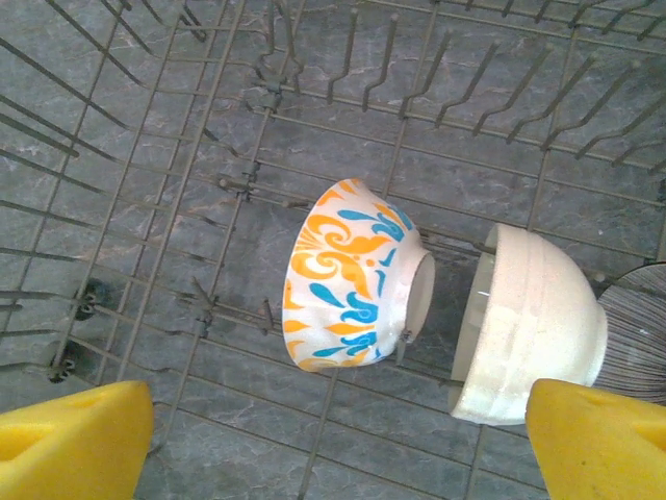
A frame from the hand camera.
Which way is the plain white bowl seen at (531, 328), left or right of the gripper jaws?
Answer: right
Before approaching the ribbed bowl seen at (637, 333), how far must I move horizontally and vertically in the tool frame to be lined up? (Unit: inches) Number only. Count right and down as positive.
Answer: 8, 4
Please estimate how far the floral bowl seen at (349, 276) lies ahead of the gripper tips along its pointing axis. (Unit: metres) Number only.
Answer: 0.11
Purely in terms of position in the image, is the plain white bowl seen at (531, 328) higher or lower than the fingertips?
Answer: higher
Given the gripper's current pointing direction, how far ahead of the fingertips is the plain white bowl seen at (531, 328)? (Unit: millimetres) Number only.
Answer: 80
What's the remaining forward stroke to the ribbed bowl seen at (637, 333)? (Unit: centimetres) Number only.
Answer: 14
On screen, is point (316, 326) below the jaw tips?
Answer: no
